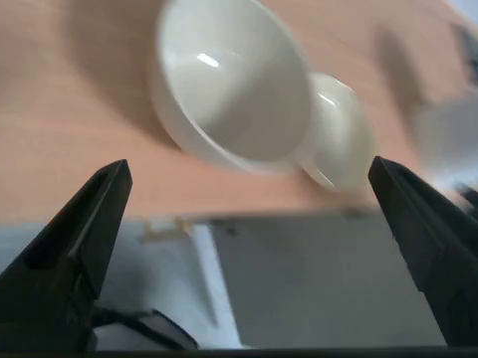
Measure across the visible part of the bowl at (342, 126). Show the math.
True size ~ 13.3 cm
Edge pixels: (336, 190), (346, 85)
Apparent size = sqrt((346 - 336)**2 + (190 - 85)**2) = 105 px
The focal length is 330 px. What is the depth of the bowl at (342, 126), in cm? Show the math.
Depth = focal length * true size / apparent size = 330 * 13.3 / 105 = 41.8 cm
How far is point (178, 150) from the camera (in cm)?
26.5
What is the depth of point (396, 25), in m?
0.694
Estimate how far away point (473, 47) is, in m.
1.003
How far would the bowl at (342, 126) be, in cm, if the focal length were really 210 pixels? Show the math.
Depth = focal length * true size / apparent size = 210 * 13.3 / 105 = 26.6 cm
